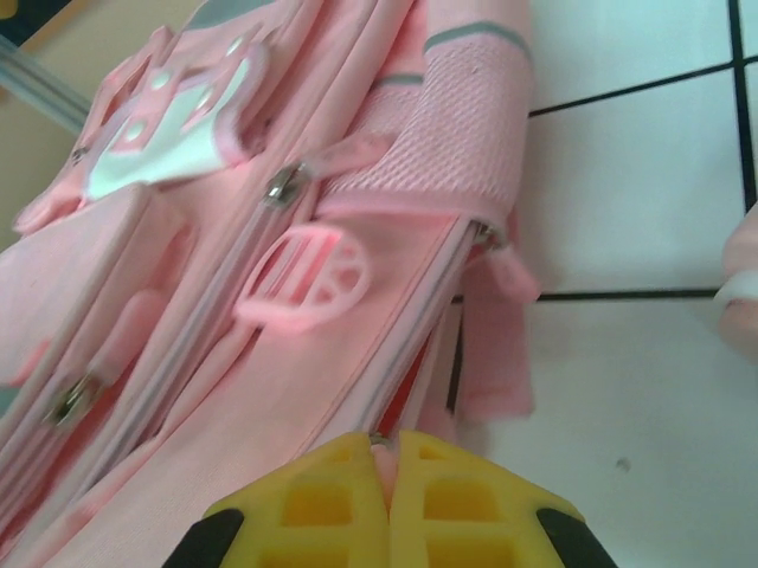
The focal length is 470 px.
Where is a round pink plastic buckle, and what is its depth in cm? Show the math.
Position in the image: (312, 277)
Opposite edges: (274, 327), (346, 231)
Span in the image = √((346 − 274)² + (327 − 231)²) = 120 px
Real span ≈ 3.4 cm
Depth = focal length × real span ÷ span in the image = 470 × 3.4 ÷ 120 = 13.3 cm
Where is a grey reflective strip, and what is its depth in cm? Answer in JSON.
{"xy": [490, 28], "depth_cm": 15.9}
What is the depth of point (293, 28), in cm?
20.2
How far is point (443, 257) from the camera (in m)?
0.132
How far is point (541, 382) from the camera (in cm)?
17.1
